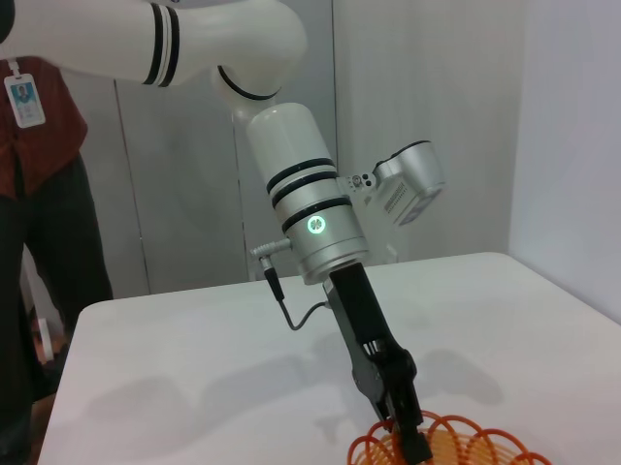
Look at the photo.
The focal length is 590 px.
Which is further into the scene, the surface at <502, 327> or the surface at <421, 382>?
the surface at <502, 327>
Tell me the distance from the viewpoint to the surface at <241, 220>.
201.1 centimetres
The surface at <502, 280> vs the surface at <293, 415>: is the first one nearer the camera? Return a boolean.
false
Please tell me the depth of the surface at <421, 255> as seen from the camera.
133.7 centimetres
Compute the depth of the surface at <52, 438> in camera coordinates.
51.0 centimetres
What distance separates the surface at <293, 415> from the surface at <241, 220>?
151.3 centimetres
